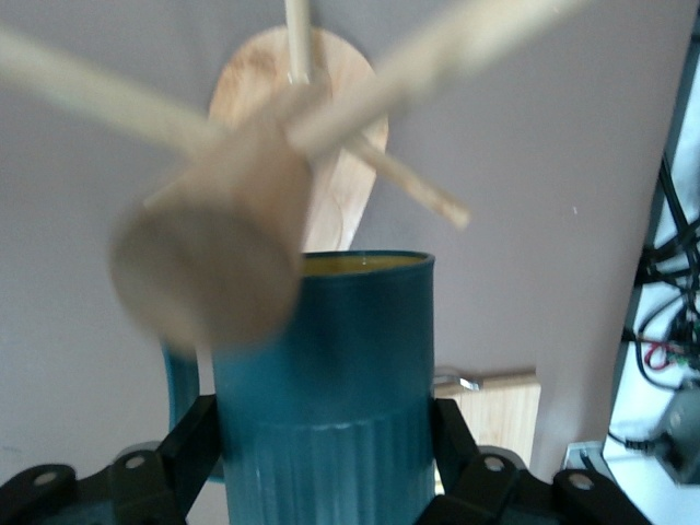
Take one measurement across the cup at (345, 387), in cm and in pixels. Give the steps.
Real size ≈ 6.7 cm
Edge pixels: (214, 387), (430, 387)
Size in the image = 430 - 214 = 216 px
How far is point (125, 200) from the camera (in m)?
0.347
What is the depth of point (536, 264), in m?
0.391
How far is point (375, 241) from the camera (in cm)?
37.5
